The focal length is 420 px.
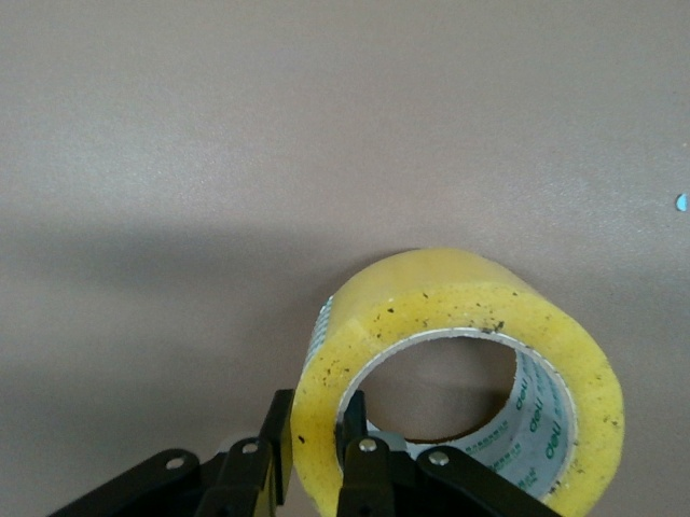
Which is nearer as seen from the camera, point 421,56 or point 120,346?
point 421,56

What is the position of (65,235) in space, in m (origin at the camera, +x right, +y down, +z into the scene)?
(-0.136, -0.012, 0.199)

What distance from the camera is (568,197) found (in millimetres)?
178

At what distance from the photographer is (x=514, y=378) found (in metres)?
0.18

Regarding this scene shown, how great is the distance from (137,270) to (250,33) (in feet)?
0.40

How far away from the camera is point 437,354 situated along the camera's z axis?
182 millimetres

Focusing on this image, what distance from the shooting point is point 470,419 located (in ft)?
0.60

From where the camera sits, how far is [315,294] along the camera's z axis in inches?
7.48

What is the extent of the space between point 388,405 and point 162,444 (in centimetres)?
11.4

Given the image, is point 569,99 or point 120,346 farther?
point 120,346

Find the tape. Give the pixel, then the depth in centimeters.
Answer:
[465,322], 12.4 centimeters

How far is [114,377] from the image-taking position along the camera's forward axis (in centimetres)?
20.2

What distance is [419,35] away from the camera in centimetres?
18.2

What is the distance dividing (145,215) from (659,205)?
22.7cm

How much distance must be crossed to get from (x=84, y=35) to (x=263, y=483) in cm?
20.8

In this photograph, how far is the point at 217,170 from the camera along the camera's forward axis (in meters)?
0.19

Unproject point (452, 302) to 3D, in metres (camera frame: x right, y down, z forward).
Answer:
(0.031, 0.012, 0.123)

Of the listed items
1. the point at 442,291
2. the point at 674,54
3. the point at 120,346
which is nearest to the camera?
the point at 442,291
